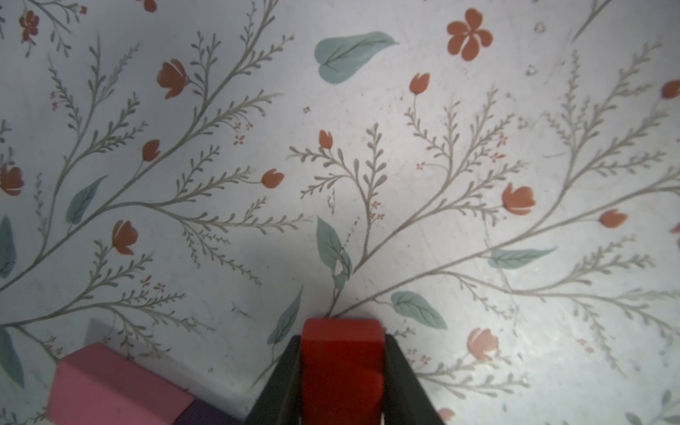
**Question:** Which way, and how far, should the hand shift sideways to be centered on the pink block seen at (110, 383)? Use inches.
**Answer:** 3.9 inches left.

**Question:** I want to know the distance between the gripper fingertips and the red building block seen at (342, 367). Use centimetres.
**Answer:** 1.3 centimetres.

